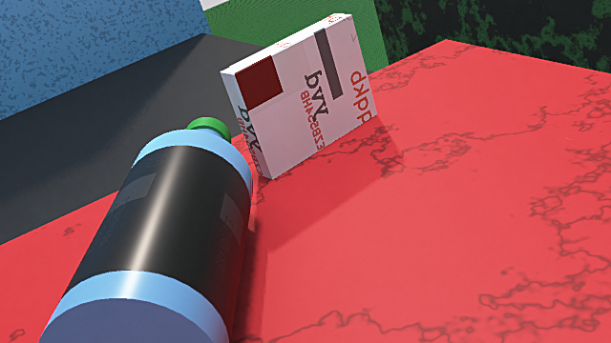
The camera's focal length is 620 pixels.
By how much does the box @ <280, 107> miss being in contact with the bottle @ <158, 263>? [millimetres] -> 7
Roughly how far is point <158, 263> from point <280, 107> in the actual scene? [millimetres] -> 179
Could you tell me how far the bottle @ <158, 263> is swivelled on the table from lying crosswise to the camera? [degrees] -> 90
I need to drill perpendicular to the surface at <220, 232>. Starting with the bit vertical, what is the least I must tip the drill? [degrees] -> 68
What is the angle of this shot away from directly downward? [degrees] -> 63
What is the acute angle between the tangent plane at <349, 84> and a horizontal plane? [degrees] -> 90
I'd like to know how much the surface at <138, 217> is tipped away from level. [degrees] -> 8
